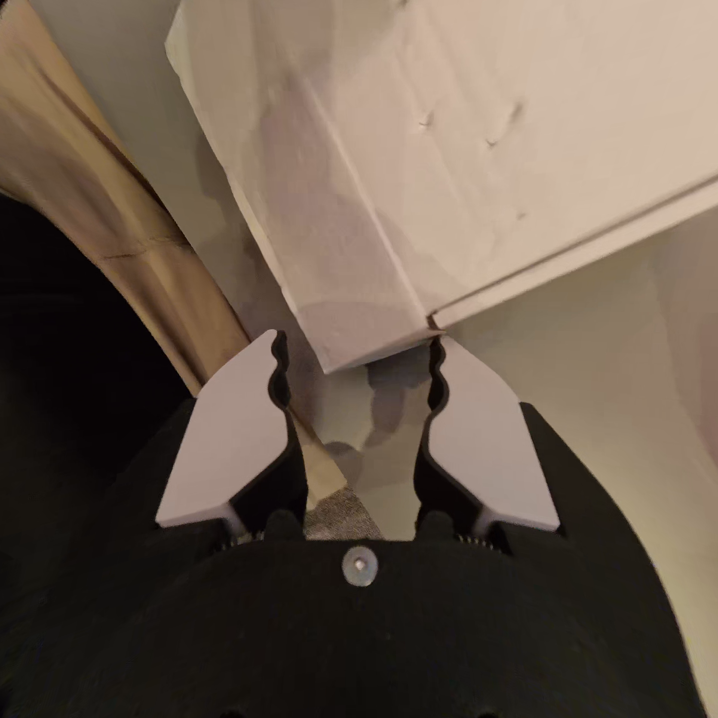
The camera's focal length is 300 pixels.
**Which is closer to the camera if you compare the surface at (555, 27) and the surface at (56, 388)?**
surface at (555, 27)

**What's the range from the camera to the surface at (310, 216), in centimetres? Leave out the unit.**
11.2

**Range to the surface at (190, 191), in centimetres? Leave out the unit.**
17.8

**hey which is further back, the surface at (110, 136) or the surface at (423, 534)**
surface at (110, 136)

**Can you tell how far the surface at (519, 142) is from the camera, in centimetres? Leave out the unit.**
8.6

